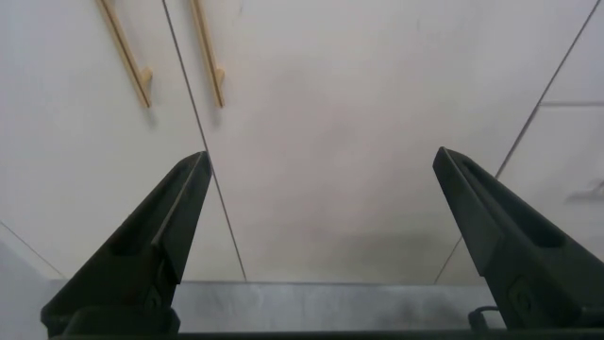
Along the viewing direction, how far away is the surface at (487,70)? Approximately 30.9 centimeters.
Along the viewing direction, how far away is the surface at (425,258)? Approximately 57.5 centimeters.
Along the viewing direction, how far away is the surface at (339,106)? Approximately 34.1 centimeters.
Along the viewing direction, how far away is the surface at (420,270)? Approximately 61.2 centimeters.
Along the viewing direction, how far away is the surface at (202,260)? Approximately 59.3 centimeters.
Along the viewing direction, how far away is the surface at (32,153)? Approximately 39.4 centimeters.
